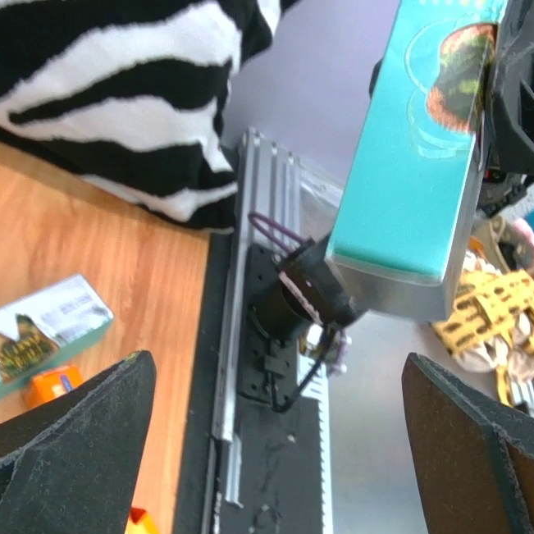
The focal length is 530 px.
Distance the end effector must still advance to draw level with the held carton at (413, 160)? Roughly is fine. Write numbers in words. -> Three inches
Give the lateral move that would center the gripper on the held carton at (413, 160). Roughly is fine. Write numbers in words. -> Right: two inches
